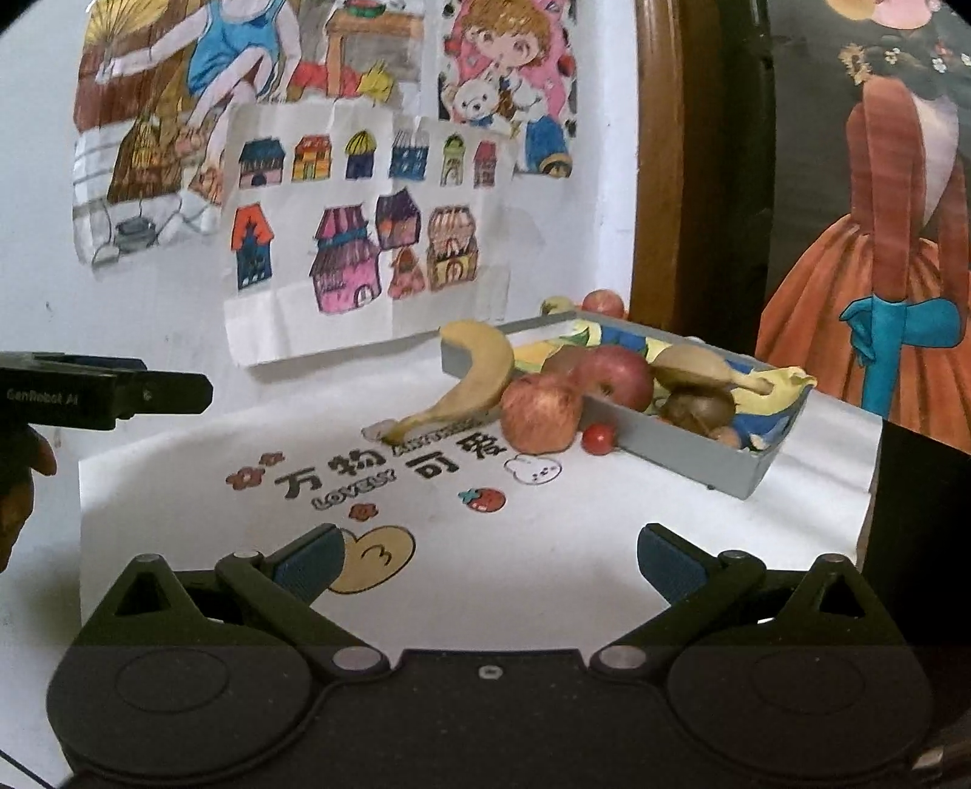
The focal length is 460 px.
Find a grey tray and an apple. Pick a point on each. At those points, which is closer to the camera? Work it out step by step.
Grey tray: pixel (706, 461), depth ~ 29.6 cm
Apple: pixel (615, 374), depth ~ 34.9 cm
Depths: 29.6 < 34.9
Closer: grey tray
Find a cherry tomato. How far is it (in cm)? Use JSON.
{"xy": [598, 439], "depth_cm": 34.2}
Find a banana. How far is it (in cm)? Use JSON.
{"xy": [480, 390], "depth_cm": 36.0}
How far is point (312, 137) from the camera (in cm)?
35.1
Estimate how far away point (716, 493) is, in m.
0.295
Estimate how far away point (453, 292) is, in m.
0.539
